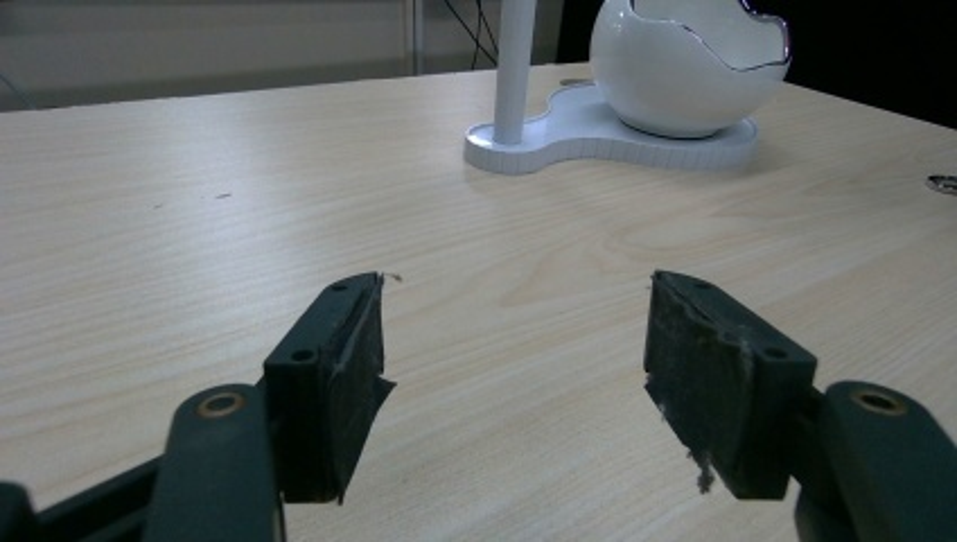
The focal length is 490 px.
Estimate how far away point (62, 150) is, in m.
0.312
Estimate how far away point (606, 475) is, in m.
0.150
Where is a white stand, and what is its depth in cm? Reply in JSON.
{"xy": [578, 129], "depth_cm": 35.8}
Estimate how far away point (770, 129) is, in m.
0.430
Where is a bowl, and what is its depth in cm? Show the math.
Location: (689, 55)
Edges: (592, 68), (786, 68)
Size in the image = 786 − 592 = 194 px
Real size ≈ 12.4 cm
Depth = focal length × real size / size in the image = 490 × 12.4 / 194 = 31.3 cm
